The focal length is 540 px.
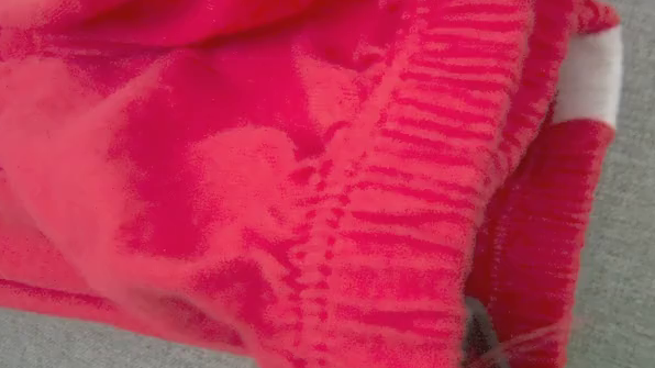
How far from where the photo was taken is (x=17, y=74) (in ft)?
0.498

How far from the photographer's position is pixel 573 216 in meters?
0.101

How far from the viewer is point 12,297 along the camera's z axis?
0.531 ft

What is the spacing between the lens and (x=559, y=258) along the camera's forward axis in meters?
0.101

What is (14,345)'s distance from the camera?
0.563ft

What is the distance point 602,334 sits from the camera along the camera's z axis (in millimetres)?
101

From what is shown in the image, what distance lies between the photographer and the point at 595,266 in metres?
0.104

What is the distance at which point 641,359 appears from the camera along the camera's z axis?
9.7 centimetres

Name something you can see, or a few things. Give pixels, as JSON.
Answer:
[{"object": "ribbed waistband", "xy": [403, 211]}]
